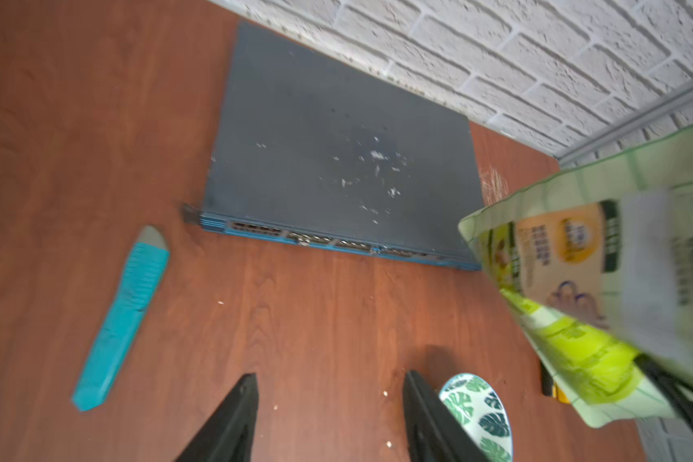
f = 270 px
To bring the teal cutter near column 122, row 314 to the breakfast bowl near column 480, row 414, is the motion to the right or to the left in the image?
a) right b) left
a
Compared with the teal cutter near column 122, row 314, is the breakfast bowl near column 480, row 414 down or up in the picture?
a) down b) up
a
